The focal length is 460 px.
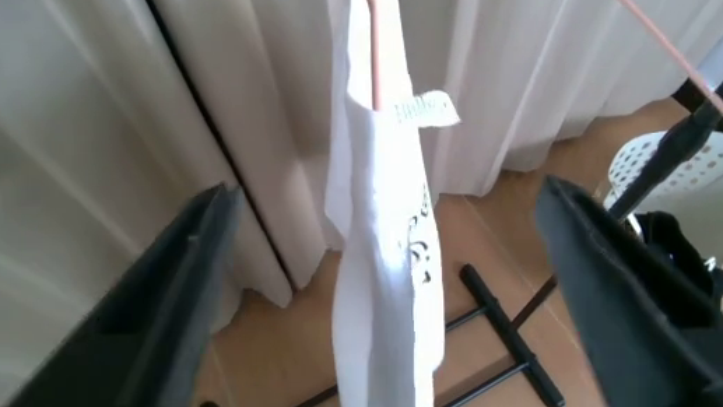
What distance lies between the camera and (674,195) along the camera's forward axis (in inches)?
48.14

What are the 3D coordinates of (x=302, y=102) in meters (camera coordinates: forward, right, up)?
(0.745, -0.096, 0.163)

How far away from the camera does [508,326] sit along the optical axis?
3.704 feet

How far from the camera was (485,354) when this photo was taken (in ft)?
3.733

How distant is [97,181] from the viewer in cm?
66.1

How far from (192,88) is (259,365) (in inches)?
31.03

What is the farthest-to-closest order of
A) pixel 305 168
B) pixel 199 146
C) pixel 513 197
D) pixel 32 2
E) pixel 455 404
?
pixel 513 197 → pixel 455 404 → pixel 305 168 → pixel 199 146 → pixel 32 2

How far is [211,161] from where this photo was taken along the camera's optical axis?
681 mm

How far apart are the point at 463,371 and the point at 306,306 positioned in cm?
43.2

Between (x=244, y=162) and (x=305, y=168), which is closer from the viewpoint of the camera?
(x=244, y=162)

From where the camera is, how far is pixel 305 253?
3.632 ft

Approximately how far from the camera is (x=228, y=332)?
119.2 cm

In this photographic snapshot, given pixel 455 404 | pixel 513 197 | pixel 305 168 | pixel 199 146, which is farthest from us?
pixel 513 197

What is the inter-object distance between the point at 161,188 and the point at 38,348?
0.538m

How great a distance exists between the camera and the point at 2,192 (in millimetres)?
602

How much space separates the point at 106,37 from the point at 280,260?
606 millimetres

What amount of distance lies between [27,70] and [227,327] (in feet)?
2.775

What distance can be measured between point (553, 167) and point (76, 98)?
1273 mm

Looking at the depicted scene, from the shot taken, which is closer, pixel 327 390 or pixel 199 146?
pixel 199 146

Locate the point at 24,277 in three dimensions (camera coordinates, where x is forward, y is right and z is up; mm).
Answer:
(750, -569, -125)

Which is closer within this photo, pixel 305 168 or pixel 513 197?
pixel 305 168

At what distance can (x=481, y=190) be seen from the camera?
4.348 ft

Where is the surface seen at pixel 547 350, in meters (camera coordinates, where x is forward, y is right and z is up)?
(1.135, 0.462, -0.367)
